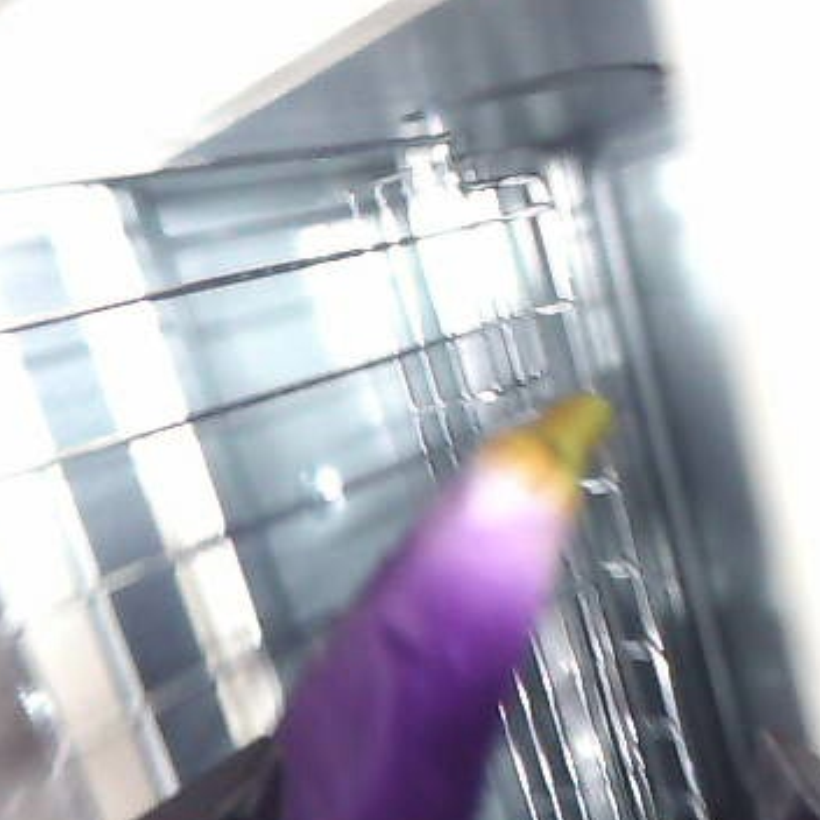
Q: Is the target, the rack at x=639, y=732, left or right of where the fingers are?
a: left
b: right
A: b: right
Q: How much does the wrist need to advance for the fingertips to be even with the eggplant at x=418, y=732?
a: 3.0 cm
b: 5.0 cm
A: b: 5.0 cm
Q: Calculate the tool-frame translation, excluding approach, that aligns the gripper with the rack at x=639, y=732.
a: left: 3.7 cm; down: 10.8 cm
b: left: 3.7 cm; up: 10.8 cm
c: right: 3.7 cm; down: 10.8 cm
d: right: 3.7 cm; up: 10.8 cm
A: c: right: 3.7 cm; down: 10.8 cm
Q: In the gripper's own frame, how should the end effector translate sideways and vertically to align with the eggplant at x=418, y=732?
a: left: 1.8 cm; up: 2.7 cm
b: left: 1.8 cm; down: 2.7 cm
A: b: left: 1.8 cm; down: 2.7 cm
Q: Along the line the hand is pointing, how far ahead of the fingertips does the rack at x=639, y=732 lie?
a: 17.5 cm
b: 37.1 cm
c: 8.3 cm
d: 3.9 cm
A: a: 17.5 cm
